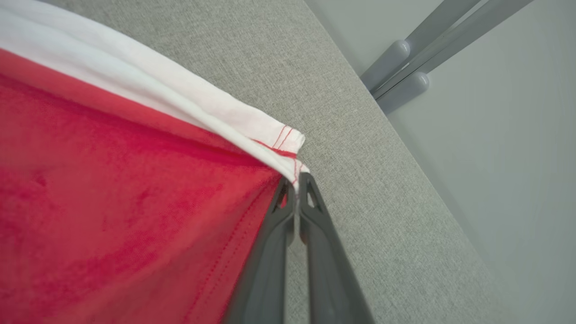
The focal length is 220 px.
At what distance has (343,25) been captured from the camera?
0.459 metres

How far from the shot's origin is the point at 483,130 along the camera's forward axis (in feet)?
1.170

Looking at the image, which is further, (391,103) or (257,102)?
(391,103)

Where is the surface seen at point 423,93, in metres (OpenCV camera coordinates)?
(0.249, -0.123, 0.402)

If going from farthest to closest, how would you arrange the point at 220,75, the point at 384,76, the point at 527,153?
the point at 384,76, the point at 527,153, the point at 220,75

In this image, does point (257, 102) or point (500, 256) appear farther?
point (500, 256)

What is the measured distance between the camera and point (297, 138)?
0.166m

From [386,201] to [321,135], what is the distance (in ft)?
0.249

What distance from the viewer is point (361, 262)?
161 mm

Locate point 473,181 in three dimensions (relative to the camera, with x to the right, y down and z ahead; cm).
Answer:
(35.5, 3.9, 41.5)

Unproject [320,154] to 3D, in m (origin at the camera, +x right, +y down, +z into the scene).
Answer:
(0.026, -0.005, 0.173)

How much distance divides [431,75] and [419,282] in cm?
34.7

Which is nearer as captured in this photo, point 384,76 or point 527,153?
point 527,153

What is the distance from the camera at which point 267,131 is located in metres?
0.156

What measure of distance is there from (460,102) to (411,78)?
0.300 ft

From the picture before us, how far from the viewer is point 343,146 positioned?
0.596 ft

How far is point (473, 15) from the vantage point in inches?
11.44

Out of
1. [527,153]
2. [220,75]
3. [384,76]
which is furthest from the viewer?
[384,76]

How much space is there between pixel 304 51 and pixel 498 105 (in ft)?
1.086

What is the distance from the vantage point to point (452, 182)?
0.450 m

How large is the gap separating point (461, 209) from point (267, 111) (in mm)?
509

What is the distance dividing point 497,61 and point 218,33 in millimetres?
371

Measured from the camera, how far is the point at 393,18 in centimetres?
38.1
